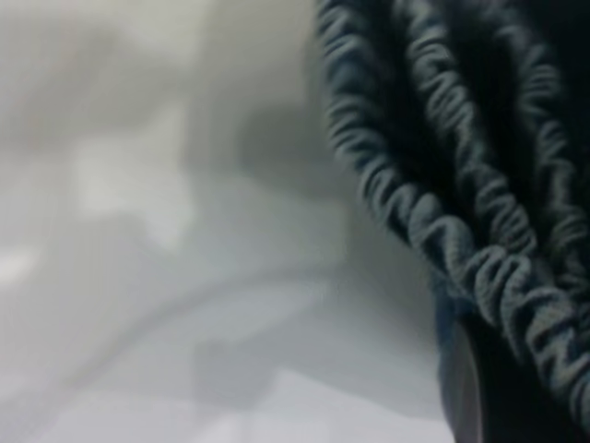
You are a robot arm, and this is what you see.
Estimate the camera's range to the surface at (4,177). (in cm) 12.5
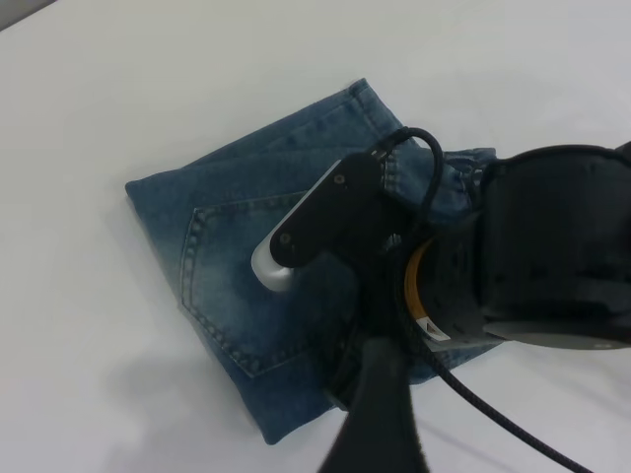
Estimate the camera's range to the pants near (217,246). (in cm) 39.8
